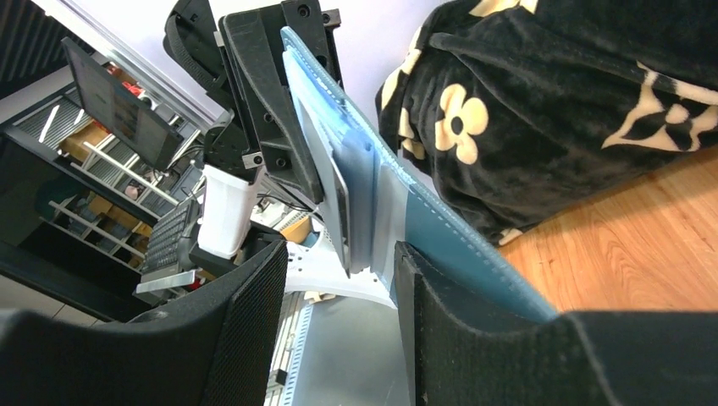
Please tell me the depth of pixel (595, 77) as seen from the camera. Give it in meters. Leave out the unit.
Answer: 0.399
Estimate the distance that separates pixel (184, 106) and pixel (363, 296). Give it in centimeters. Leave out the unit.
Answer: 50.6
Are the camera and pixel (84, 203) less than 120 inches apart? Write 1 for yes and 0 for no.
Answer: 0
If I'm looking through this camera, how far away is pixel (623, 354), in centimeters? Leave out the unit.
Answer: 3.1
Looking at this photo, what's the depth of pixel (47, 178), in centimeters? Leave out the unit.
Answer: 388.4
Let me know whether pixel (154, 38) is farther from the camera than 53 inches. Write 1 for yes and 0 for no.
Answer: 0
